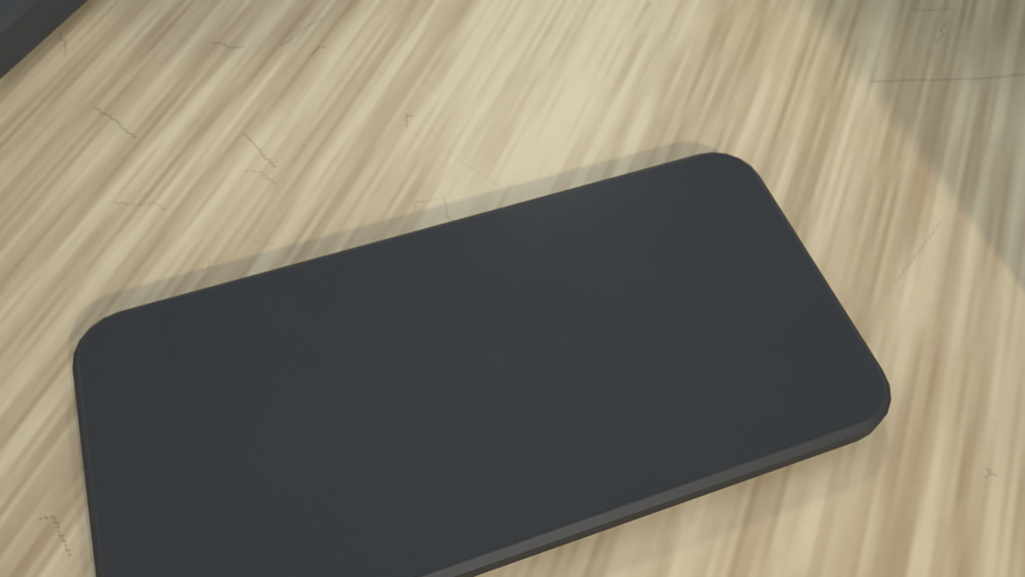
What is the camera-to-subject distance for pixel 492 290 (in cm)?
20.0

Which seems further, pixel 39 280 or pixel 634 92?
pixel 634 92

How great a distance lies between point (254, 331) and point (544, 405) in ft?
0.209

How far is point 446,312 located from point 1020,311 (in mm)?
132

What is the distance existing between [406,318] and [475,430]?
0.099 ft

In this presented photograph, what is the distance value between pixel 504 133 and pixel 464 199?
0.078 feet

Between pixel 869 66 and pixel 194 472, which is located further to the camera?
pixel 869 66

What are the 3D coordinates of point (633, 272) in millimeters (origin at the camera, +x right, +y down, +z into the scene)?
(27, -4, 203)

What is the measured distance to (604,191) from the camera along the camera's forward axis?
0.215 meters

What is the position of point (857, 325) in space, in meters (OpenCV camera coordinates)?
(0.078, 0.008, 0.207)

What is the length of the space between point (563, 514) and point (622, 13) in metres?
0.151

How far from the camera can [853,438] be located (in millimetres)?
187

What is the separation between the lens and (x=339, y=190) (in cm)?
22.4

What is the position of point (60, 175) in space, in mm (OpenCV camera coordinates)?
(-112, -28, 225)

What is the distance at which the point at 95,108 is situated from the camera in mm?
237

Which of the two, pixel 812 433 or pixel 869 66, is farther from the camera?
pixel 869 66

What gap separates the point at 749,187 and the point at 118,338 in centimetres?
14.6

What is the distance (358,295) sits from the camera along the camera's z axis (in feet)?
0.652

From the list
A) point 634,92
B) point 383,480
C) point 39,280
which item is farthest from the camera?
point 634,92

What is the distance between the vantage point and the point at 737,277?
203mm

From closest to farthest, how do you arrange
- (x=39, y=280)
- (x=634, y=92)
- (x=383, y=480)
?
(x=383, y=480) → (x=39, y=280) → (x=634, y=92)

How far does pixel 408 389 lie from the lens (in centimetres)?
18.7

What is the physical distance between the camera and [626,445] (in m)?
0.181
